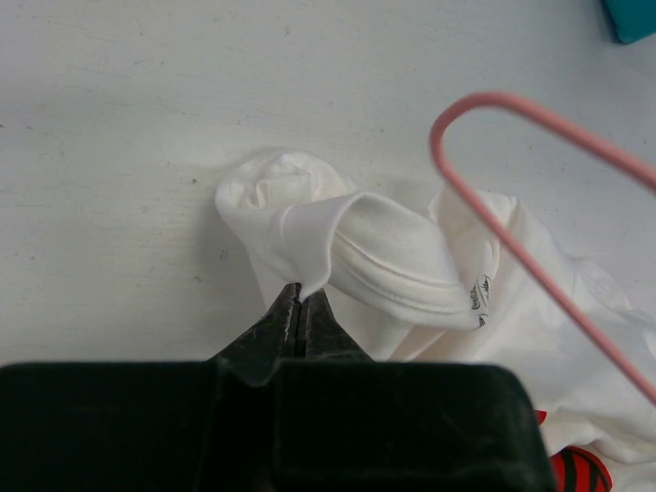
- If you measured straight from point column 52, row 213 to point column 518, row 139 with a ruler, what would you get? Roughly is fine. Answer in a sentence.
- I get 33 cm.
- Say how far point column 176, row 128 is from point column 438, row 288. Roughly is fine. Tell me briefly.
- Just about 17 cm.
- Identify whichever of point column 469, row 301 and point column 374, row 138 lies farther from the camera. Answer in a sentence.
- It's point column 374, row 138.
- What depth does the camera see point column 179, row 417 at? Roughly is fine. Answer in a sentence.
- It's about 3 cm away.
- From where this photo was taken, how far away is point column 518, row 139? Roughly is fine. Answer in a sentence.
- It's 33 cm away.
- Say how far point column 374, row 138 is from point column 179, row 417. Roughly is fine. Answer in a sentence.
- That's roughly 26 cm.
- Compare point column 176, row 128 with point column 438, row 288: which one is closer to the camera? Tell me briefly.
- Looks like point column 438, row 288.
